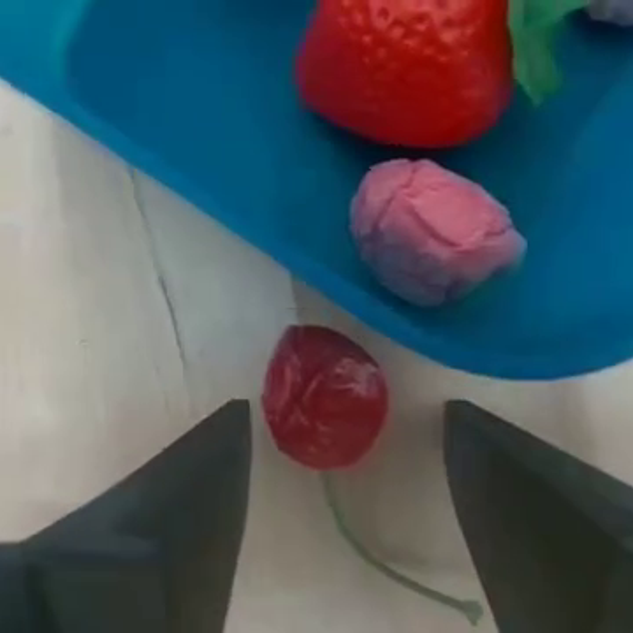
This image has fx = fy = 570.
From the hand's current position, the thin stem at pixel (468,607) is to the right.
In the gripper's camera frame, the direction toward the red strawberry at pixel (405,60) is up.
The red strawberry at pixel (405,60) has a depth from the camera of 9.1 centimeters.
The vertical component of the thin stem at pixel (468,607)'s offset from the gripper axis, in the wrist image, is 3.5 centimeters down.
